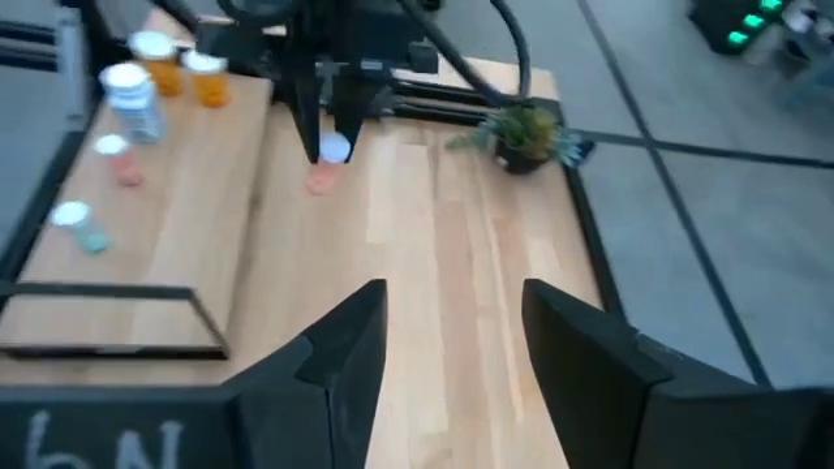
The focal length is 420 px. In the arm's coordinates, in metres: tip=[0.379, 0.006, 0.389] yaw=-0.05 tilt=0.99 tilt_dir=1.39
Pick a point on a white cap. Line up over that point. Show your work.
White cap: at (71, 214)
Where the gripper would land: below the image
Gap right in the image ~ -0.294 m
Gap up in the image ~ 0.191 m
Image right, in the arm's axes = (cos(yaw), sin(yaw)) = (cos(-0.05), sin(-0.05)) = (0.999, -0.050)
Image up, in the arm's axes = (-sin(yaw), cos(yaw)) = (0.050, 0.999)
Move = gap right * image right + gap up * image up = -0.294 * (0.999, -0.050) + 0.191 * (0.050, 0.999) = (-0.284, 0.206) m
Goal = tip + move = (0.379, 0.006) + (-0.284, 0.206) = (0.095, 0.212) m
Distance to move = sqrt((-0.284)**2 + 0.206**2) = 0.351 m
Lined up already (within 0.02 m)? 0.351 >= 0.02, so no
